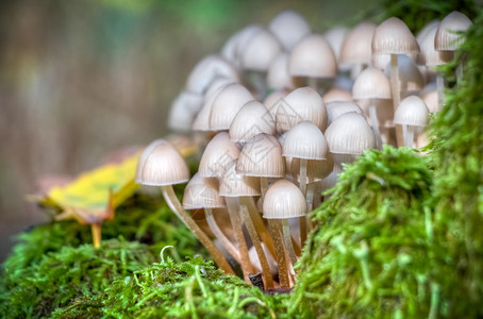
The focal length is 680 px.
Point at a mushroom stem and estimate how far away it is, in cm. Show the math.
Location: (396, 94)
Endpoints: (393, 54), (399, 146)
Span in pixels = √((399 - 393)² + (146 - 54)²) = 92 px
Real span ≈ 3.4 cm
Depth = focal length × real span / span in pixels = 680 × 3.4 / 92 = 25.1 cm
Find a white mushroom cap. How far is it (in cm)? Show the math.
Location: (301, 110)
Endpoints: (276, 117), (322, 102)
Span in pixels = √((322 - 276)² + (117 - 102)²) = 48 px
Real span ≈ 1.7 cm
Depth = focal length × real span / span in pixels = 680 × 1.7 / 48 = 24.1 cm
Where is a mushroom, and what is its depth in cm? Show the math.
Location: (168, 175)
Endpoints: (148, 146), (231, 273)
Span in pixels = √((231 - 148)² + (273 - 146)²) = 152 px
Real span ≈ 5.5 cm
Depth = focal length × real span / span in pixels = 680 × 5.5 / 152 = 24.6 cm
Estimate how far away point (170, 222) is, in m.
0.311
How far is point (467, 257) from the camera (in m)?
0.177
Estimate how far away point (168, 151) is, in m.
0.245
